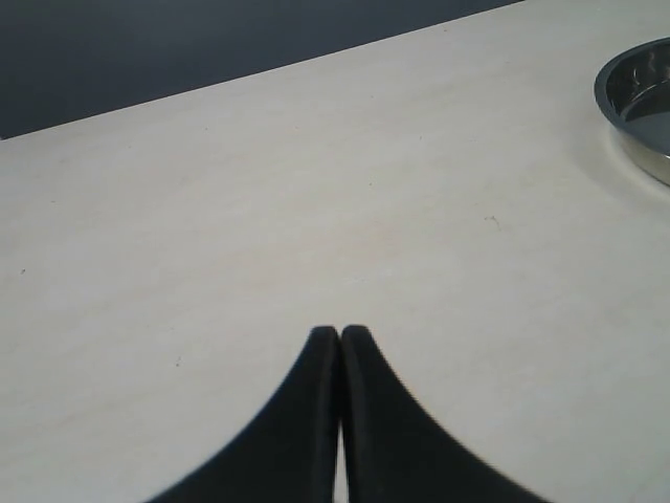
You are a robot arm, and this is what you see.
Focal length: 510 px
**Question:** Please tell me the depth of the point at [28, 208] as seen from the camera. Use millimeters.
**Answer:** The depth is 485 millimeters.

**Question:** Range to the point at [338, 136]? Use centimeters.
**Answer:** Depth: 49.2 centimeters.

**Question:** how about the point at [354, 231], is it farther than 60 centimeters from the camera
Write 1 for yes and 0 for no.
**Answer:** 0

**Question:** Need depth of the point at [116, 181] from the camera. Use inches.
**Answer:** I'd estimate 19.5 inches.

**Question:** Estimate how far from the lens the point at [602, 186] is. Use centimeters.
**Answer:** The camera is 37.7 centimeters from the point at [602, 186].

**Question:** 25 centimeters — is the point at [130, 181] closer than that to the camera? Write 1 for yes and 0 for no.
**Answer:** 0

